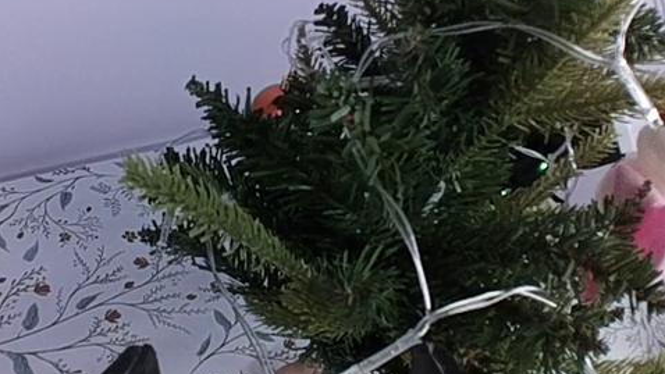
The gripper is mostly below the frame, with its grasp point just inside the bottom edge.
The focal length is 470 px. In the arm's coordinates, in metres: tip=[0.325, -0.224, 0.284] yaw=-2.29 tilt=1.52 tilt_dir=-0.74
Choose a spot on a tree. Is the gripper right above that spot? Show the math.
Tree: pixel (409, 128)
Where the gripper would land: below the image
Offset right in the image ≈ 0.033 m
Offset up in the image ≈ 0.072 m
Image right, in the arm's axes = (cos(yaw), sin(yaw)) = (cos(-2.29), sin(-2.29)) = (-0.659, -0.752)
Image up, in the arm's axes = (-sin(yaw), cos(yaw)) = (0.752, -0.659)
Move = offset right · image right + offset up · image up = 0.033 · (-0.659, -0.752) + 0.072 · (0.752, -0.659) = (0.032, -0.072) m
Target = tip + move = (0.325, -0.224) + (0.032, -0.072) = (0.357, -0.296) m
Distance to move = √(0.032² + (-0.072)²) = 0.079 m
Lined up (within 0.02 m)? 0.079 ≥ 0.02, so no
